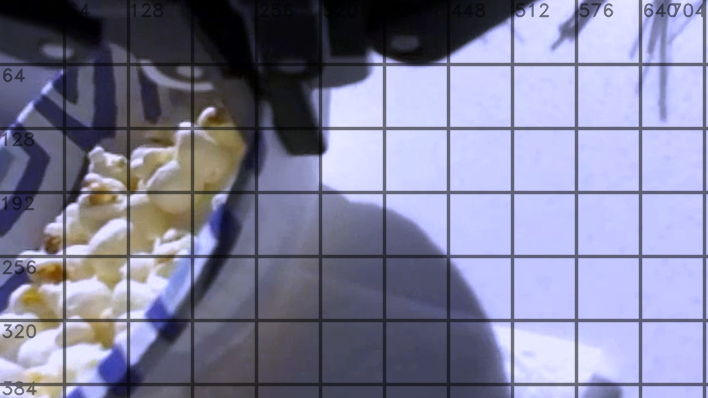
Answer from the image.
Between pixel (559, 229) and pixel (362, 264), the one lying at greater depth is pixel (362, 264).
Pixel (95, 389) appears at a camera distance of 148 mm.
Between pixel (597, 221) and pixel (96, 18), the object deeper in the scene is pixel (597, 221).
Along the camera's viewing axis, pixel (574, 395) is 131 mm out.
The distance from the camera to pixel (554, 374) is 136 mm.
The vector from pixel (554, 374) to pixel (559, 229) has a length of 28 mm.
